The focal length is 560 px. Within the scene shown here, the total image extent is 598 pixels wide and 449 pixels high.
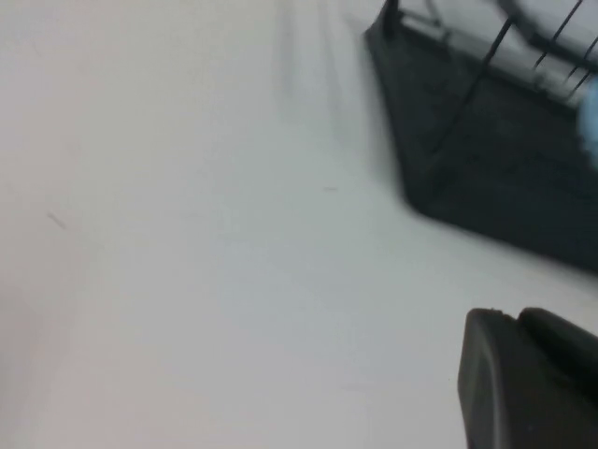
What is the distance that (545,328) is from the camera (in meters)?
0.103

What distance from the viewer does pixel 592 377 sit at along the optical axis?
8.7 cm

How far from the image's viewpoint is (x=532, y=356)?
9.3cm

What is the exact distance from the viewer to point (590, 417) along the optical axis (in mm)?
77

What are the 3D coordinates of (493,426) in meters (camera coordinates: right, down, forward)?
(0.026, 0.025, 0.075)

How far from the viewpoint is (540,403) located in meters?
0.080

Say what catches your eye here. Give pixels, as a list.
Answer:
- rack (487, 159)

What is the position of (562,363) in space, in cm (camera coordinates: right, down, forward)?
(4.3, 2.1, 9.2)

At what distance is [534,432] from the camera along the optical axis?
0.237 feet

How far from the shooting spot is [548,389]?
0.276 ft

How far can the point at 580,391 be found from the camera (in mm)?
84
